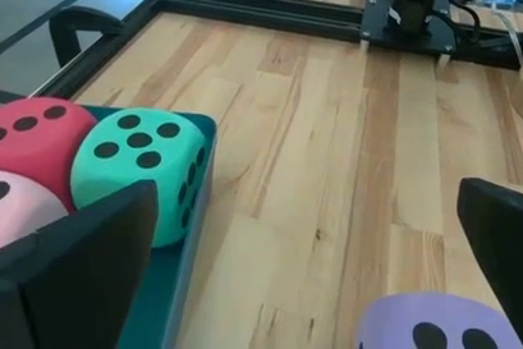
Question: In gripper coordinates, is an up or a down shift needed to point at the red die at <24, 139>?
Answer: Down

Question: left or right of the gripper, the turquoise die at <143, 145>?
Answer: Left

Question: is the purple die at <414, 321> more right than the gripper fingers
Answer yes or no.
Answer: Yes

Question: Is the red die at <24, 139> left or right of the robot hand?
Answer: Left

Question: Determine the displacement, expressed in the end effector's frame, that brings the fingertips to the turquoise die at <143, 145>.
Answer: Left: 10.6 centimeters; down: 6.1 centimeters; forward: 17.7 centimeters

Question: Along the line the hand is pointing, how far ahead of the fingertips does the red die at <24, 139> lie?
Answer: About 17.5 centimeters

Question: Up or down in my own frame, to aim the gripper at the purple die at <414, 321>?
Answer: Down

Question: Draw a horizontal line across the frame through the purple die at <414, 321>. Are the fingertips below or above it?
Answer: Above

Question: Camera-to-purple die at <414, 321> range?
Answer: About 21.3 centimeters

